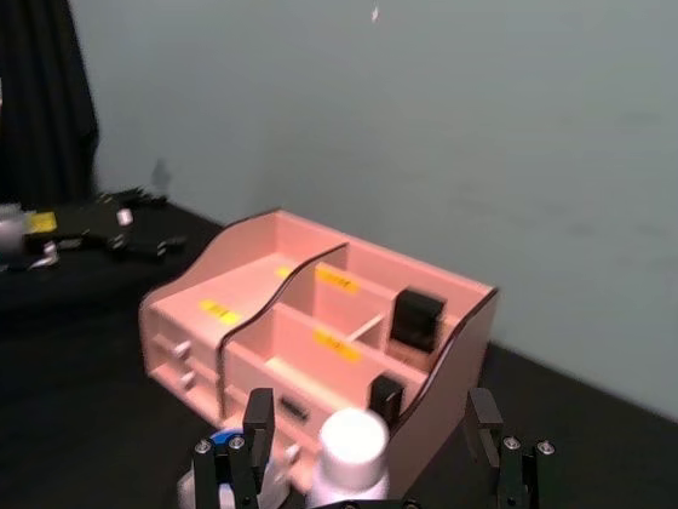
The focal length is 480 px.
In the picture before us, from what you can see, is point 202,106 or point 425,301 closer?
point 425,301

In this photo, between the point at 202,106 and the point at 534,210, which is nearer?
the point at 534,210

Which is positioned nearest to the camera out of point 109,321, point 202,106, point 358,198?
point 109,321

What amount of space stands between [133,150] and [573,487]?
952 millimetres

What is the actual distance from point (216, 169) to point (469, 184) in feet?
1.542

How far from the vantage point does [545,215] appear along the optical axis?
525mm

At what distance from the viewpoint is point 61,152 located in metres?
1.018

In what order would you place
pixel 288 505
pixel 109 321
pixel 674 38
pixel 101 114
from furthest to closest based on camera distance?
1. pixel 101 114
2. pixel 109 321
3. pixel 674 38
4. pixel 288 505

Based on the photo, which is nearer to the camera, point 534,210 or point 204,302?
point 204,302

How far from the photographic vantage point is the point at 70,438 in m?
0.413

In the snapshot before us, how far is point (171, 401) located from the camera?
1.510ft

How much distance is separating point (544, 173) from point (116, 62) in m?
0.829

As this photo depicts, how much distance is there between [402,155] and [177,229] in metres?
0.438

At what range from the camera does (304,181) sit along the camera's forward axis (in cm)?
72.7

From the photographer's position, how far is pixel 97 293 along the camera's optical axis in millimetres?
624

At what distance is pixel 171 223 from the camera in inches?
33.81

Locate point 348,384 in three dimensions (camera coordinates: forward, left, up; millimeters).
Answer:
(405, -8, -110)

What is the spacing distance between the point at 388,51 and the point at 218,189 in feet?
1.360

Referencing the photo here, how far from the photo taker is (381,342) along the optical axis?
44.8 centimetres

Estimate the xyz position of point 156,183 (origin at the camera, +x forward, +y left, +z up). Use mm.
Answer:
(971, 369, 144)

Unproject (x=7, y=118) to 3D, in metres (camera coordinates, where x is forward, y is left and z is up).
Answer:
(0.972, 0.673, 0.277)

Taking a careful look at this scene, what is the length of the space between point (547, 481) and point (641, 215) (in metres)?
0.435

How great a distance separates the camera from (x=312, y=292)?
480 millimetres
